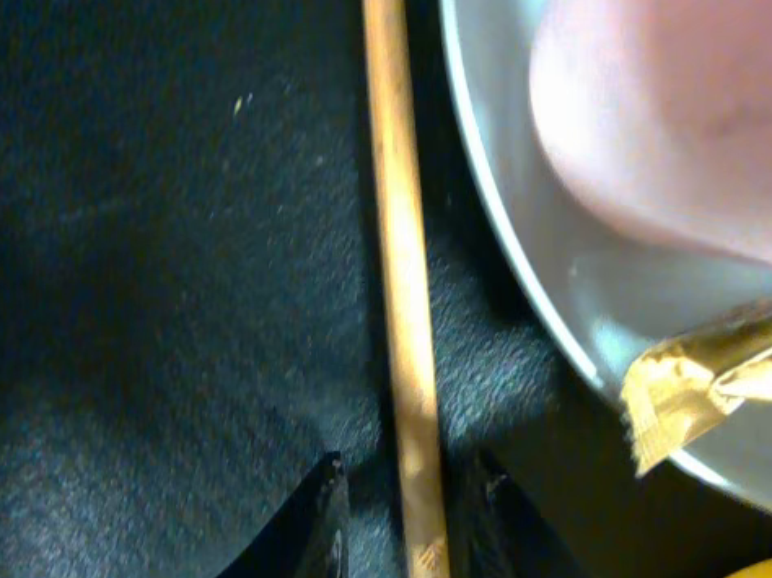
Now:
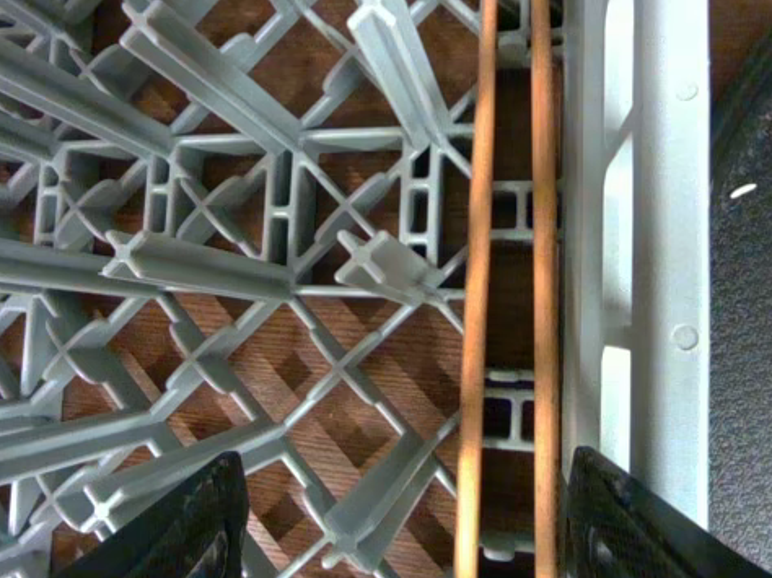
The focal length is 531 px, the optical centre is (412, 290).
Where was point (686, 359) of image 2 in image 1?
moved
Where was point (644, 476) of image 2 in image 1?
on the gripper
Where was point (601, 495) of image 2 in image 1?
on the gripper
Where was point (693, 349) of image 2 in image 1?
moved
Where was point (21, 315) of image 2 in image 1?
out of view
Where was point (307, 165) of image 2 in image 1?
out of view
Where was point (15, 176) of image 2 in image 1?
out of view
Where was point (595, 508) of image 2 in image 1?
on the gripper
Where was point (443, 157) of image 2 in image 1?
out of view
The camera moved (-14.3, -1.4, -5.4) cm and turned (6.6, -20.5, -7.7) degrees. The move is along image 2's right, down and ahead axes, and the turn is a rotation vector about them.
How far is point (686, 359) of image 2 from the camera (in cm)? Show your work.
In image 1: it moved, so can't triangulate
Estimated depth ≈ 7.8 cm
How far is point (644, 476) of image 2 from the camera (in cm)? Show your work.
In image 1: it moves with the camera, so can't triangulate
Estimated depth ≈ 7.9 cm
